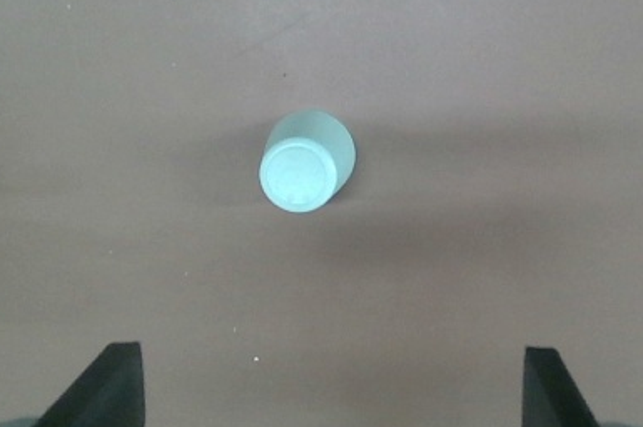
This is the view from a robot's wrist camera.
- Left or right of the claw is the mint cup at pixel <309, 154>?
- left
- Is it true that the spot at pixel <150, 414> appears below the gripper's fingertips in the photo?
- yes
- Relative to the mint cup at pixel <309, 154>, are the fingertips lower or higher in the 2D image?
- lower
